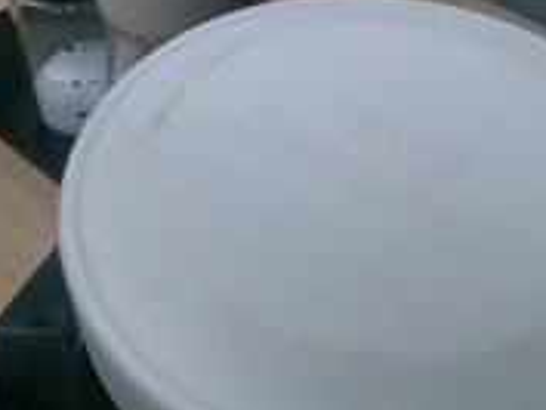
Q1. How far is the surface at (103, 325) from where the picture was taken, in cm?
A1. 6.4 cm.

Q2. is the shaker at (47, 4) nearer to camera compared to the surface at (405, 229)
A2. No.

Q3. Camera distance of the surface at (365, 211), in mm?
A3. 72 mm.

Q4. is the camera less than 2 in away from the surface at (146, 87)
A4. No.

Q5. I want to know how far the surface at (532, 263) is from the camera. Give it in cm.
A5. 6.8 cm.

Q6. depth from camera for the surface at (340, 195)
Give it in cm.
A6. 7.3 cm.

